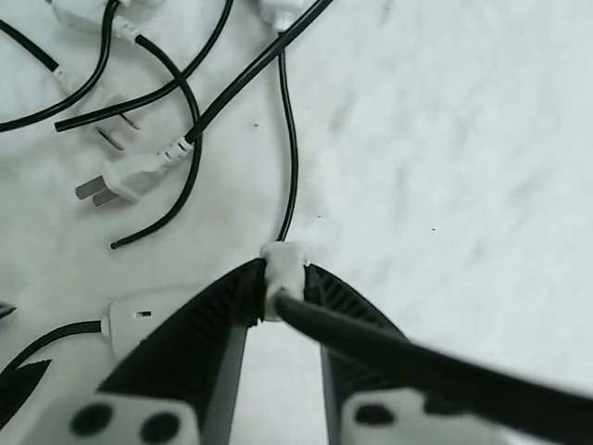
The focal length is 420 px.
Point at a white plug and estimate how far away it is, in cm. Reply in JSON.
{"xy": [283, 259], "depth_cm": 13.5}
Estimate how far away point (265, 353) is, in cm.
19.3
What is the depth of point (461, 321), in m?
0.18
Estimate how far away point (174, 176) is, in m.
0.20
